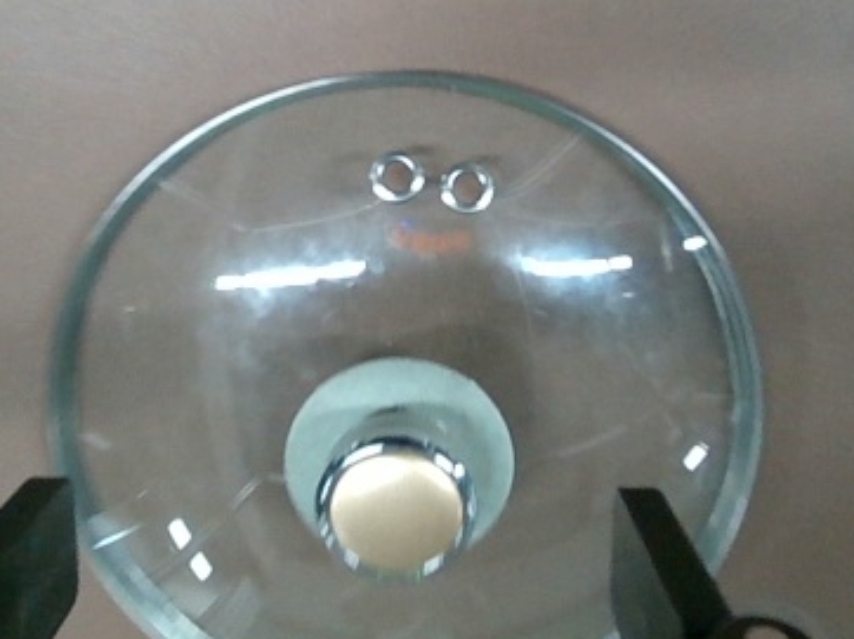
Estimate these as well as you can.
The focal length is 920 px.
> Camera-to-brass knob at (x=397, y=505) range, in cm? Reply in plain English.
Around 25.6 cm.
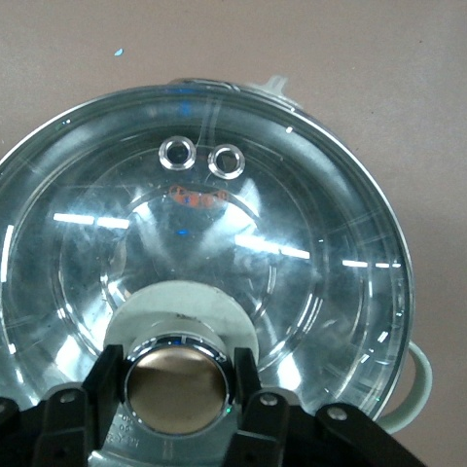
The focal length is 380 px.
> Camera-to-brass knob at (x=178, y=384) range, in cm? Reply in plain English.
Around 13.6 cm.
